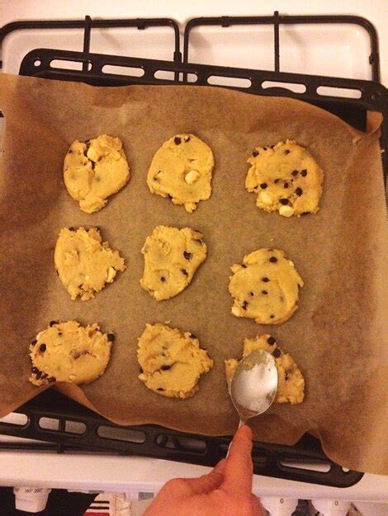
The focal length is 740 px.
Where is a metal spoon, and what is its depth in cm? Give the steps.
Position in the image: (254, 385)
Edge pixels: (238, 427), (263, 349)
Apparent span = sqrt((263 - 238)^2 + (427 - 349)^2) = 82 px
True span ≈ 7.8 cm
Distance = focal length * true span / apparent span = 740 * 7.8 / 82 = 70.4 cm
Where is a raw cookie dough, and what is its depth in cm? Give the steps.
Position in the image: (69, 354)
Edge pixels: (32, 362), (111, 343)
Apparent span = sqrt((111 - 32)^2 + (362 - 343)^2) = 81 px
True span ≈ 8.1 cm
Distance = focal length * true span / apparent span = 740 * 8.1 / 81 = 74.0 cm
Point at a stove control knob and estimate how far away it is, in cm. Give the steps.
Position in the image: (279, 505)
Edge pixels: (262, 504), (295, 507)
Apparent span = sqrt((295 - 262)^2 + (507 - 504)^2) = 33 px
True span ≈ 3.3 cm
Distance = focal length * true span / apparent span = 740 * 3.3 / 33 = 74.0 cm
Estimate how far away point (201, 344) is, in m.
0.738
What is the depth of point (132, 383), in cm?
73.5
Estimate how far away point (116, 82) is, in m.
0.744
